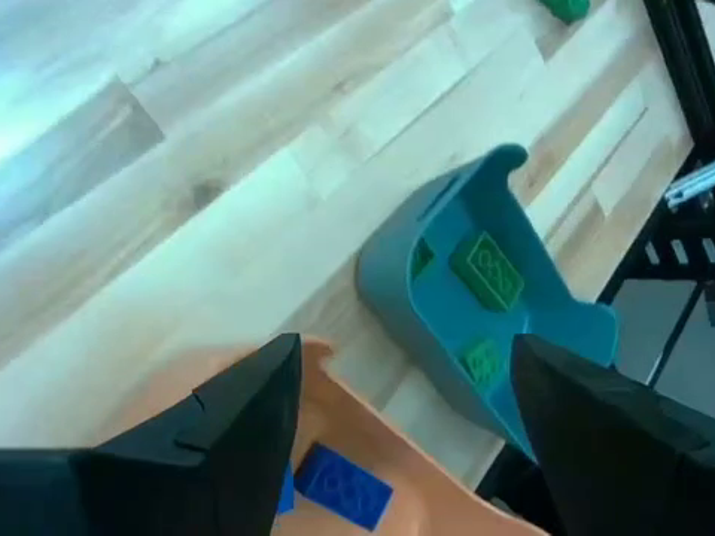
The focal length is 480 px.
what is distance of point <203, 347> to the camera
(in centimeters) Around 28.4 cm
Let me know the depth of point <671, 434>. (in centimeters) Around 6.2 cm
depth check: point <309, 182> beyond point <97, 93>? Yep
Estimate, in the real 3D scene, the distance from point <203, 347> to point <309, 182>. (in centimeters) Around 12.6 cm
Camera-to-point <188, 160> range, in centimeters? Around 28.1 cm
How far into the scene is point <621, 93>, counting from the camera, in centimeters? Around 53.5 cm
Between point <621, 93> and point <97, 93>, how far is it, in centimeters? Around 52.5 cm
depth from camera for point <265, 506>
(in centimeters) Around 7.9 cm
